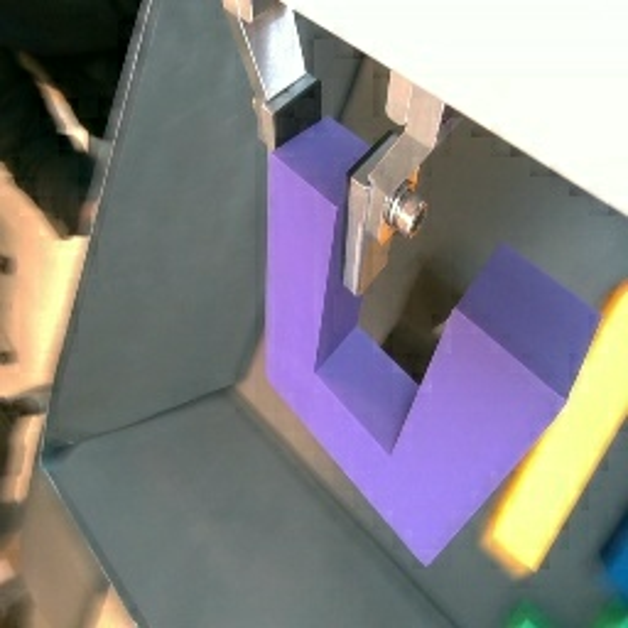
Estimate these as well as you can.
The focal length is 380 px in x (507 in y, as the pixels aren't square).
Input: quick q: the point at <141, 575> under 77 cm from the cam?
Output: yes
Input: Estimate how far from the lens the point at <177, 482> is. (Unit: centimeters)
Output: approx. 46 cm
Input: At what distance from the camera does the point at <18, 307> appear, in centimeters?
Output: approx. 182 cm
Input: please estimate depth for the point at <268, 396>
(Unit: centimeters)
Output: approx. 49 cm
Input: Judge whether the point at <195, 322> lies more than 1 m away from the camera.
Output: no
